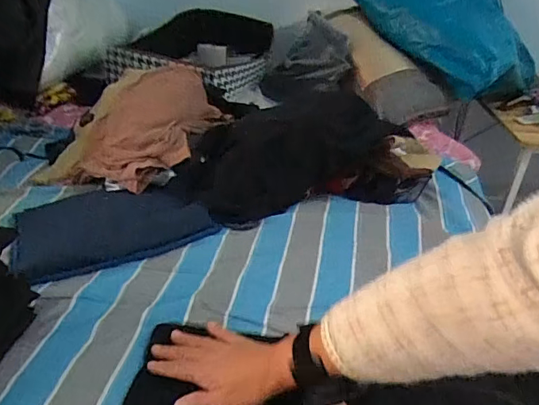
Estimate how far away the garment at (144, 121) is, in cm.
88.1
